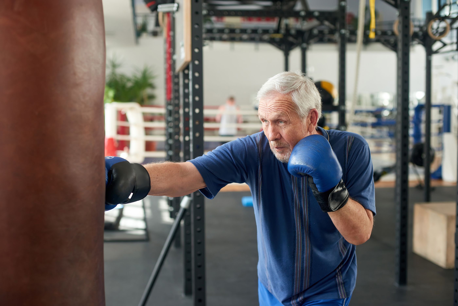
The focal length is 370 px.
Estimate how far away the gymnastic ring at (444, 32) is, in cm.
442.2
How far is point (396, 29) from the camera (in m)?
5.109
